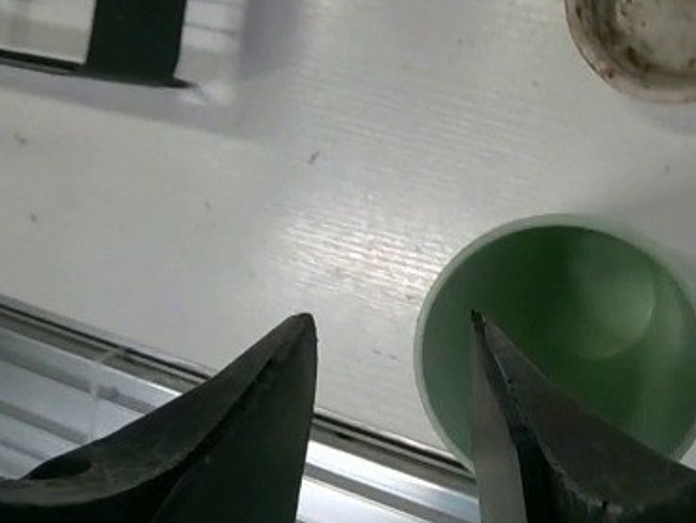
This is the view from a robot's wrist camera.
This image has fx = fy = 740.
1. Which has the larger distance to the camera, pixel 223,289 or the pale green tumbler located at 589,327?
pixel 223,289
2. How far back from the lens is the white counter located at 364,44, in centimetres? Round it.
about 31 centimetres
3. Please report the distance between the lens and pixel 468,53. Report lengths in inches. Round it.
about 12 inches
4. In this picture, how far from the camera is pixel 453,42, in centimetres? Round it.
about 29 centimetres
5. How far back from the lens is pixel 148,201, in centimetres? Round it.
about 36 centimetres
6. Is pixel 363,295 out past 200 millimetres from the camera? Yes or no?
yes
